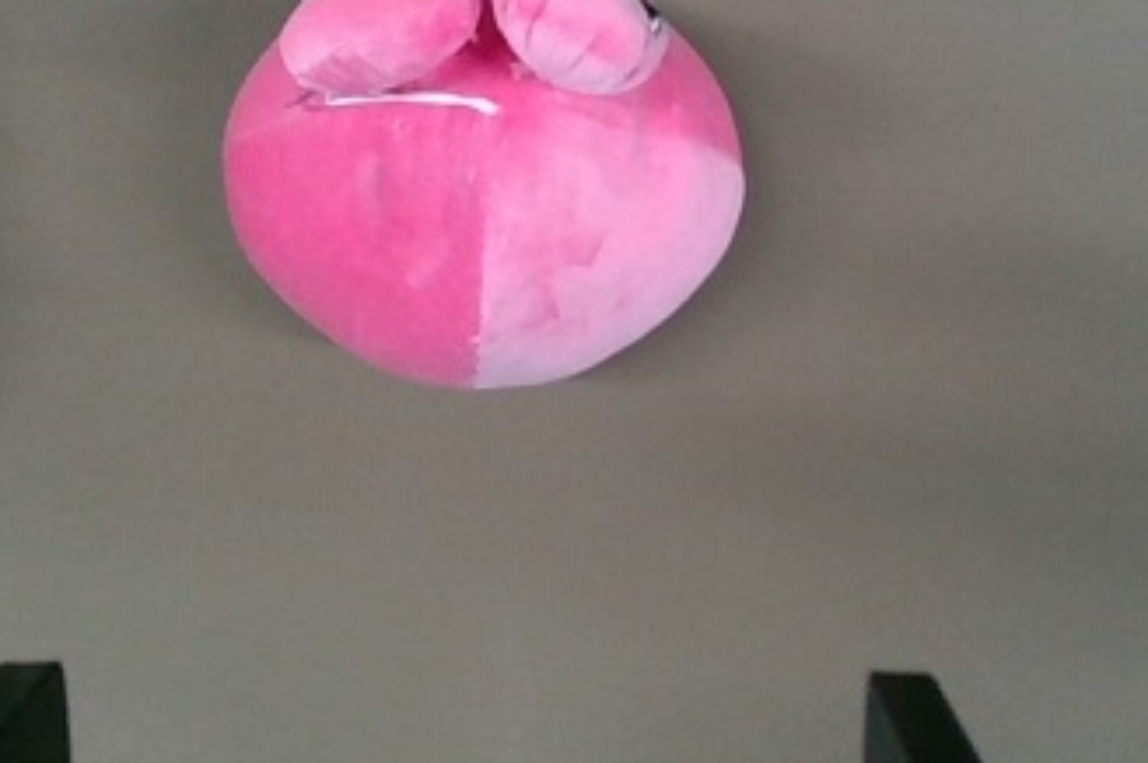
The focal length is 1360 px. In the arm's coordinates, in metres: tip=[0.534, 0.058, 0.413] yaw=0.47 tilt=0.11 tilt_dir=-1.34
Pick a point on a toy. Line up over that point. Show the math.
Toy: pixel (481, 162)
Going straight down, the gripper lands at: (553, 203)
Offset right in the picture ≈ -0.023 m
Offset up in the picture ≈ 0.015 m
Picture right, in the arm's axes = (cos(yaw), sin(yaw)) = (cos(0.47), sin(0.47)) = (0.892, 0.453)
Picture up, in the arm's axes = (-sin(yaw), cos(yaw)) = (-0.453, 0.892)
Move = offset right · picture right + offset up · picture up = -0.023 · (0.892, 0.453) + 0.015 · (-0.453, 0.892) = (-0.027, 0.003) m
Target = tip + move = (0.534, 0.058) + (-0.027, 0.003) = (0.507, 0.061) m
Length of the move = √((-0.027)² + 0.003²) = 0.027 m
Lined up to begin with (within 0.02 m)? 0.027 ≥ 0.02, so no
